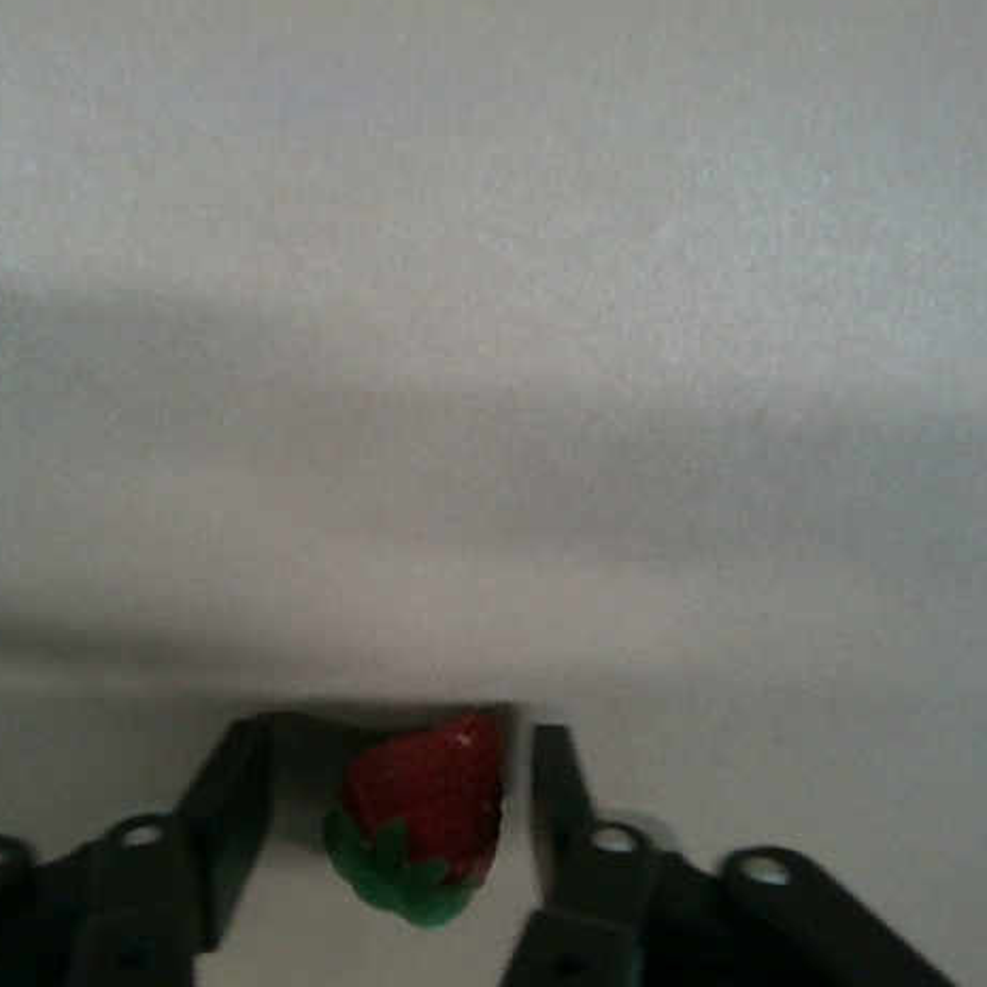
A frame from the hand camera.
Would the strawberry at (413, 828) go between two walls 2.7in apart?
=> yep
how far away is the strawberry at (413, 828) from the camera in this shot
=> Approximately 0.137m.
